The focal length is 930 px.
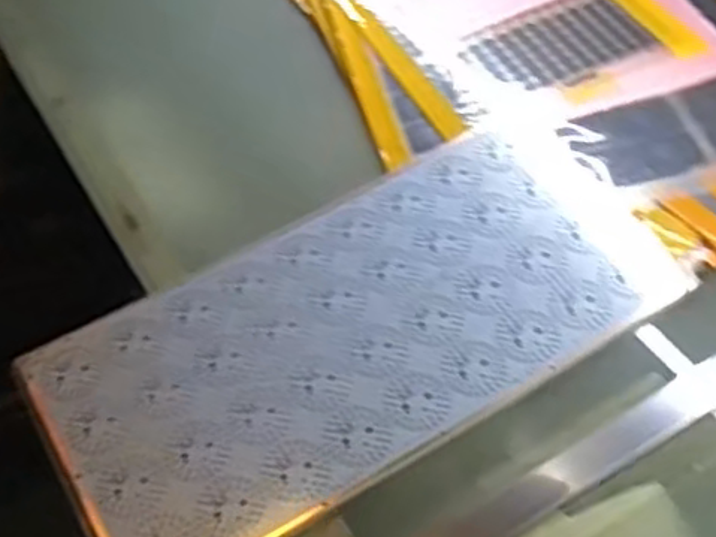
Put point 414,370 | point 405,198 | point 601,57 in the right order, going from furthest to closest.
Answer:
point 601,57 → point 405,198 → point 414,370

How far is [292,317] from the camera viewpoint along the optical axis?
2.503ft

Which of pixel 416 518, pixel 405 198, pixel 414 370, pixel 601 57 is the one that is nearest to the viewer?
pixel 416 518

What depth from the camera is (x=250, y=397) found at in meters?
0.715

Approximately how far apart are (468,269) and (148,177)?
37.7 centimetres

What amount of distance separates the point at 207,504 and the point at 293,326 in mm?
166

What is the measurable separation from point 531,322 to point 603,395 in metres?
0.081

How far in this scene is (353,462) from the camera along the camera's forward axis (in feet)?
2.214

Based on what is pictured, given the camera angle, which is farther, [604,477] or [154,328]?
[154,328]

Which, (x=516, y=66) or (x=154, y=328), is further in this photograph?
(x=516, y=66)

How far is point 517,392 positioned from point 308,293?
7.57 inches

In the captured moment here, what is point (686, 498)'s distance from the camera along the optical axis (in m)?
0.650

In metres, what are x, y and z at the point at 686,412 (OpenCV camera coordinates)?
(0.243, 0.106, 0.688)

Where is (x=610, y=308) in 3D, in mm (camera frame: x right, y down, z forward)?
(203, 33, 749)

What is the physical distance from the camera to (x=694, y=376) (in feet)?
2.318

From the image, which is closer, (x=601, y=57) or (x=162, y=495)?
(x=162, y=495)

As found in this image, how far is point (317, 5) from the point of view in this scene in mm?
1015

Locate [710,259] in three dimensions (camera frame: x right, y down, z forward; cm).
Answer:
(29.1, -0.7, 77.1)

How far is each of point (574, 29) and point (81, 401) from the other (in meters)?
0.608

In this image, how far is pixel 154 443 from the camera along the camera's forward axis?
69.6 centimetres

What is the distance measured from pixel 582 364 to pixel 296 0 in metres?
0.553

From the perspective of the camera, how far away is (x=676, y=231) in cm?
79.2

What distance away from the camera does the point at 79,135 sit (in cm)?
96.0
